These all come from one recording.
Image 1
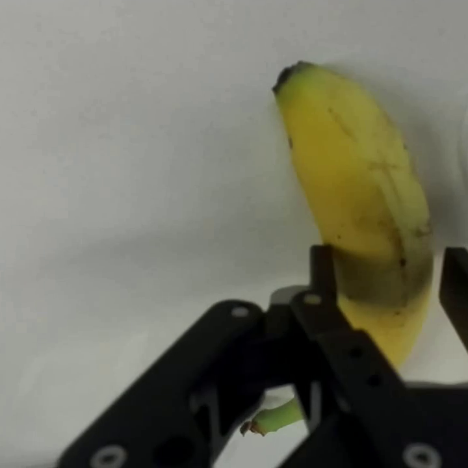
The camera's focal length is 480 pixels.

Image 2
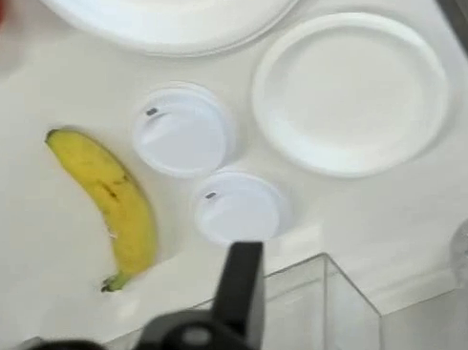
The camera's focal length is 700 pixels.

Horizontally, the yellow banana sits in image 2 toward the left.
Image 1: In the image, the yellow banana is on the right.
